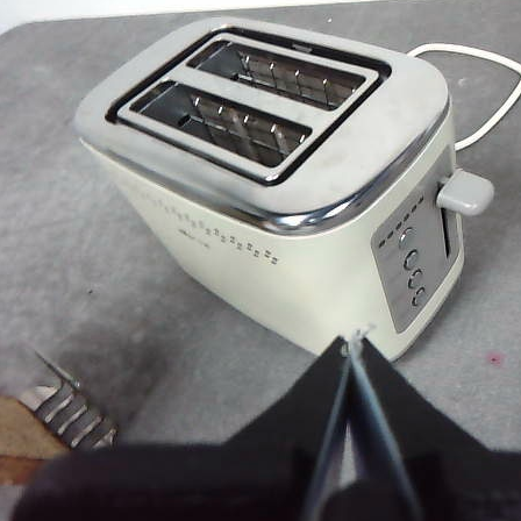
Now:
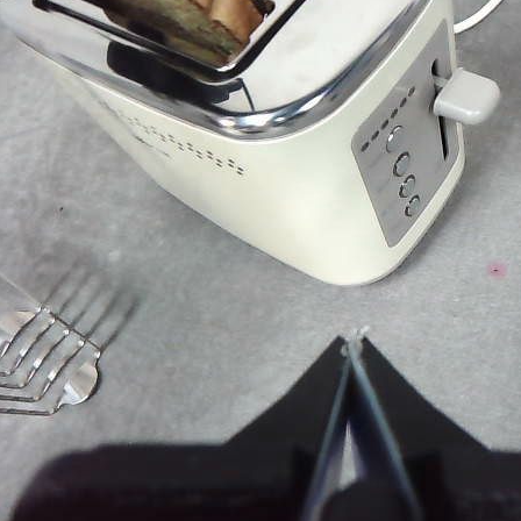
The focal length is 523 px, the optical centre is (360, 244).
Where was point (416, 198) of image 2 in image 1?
[422, 290]
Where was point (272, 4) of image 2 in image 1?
[310, 129]
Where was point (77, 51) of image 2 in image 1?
[142, 158]
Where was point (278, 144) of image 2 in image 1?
[310, 240]
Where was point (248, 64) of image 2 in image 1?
[289, 175]
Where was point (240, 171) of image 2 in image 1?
[274, 261]
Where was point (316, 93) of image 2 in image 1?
[345, 200]
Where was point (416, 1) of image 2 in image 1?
[427, 130]
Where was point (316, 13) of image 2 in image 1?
[346, 137]
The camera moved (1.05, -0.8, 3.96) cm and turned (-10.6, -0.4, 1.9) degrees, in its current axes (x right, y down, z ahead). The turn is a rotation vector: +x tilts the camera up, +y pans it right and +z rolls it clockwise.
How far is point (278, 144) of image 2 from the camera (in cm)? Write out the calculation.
Match in image 1: (310, 240)
Lens distortion: small
With the camera's turn undone = (310, 240) rotated by (10.6, 0.4, -1.9) degrees = (311, 144)
Parallax in x = 311 - 278 = 33 px
Pixels from centre = 311 - 360 = -49 px
Depth = (focal length * move right - pixels from centre * move ahead) / parallax = (523 * 1.05 - (-49) * 3.96) / 33 = (549.15 - (-194.04)) / 33 = 743.19 / 33 = 22.5 cm
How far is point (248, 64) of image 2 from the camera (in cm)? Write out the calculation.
Match in image 1: (289, 175)
Lens distortion: small
With the camera's turn undone = (289, 175) rotated by (10.6, 0.4, -1.9) degrees = (286, 76)
Parallax in x = 286 - 248 = 38 px
Pixels from centre = 286 - 360 = -74 px
Depth = (focal length * move right - pixels from centre * move ahead) / parallax = (523 * 1.05 - (-74) * 3.96) / 38 = (549.15 - (-293.04)) / 38 = 842.19 / 38 = 22.2 cm
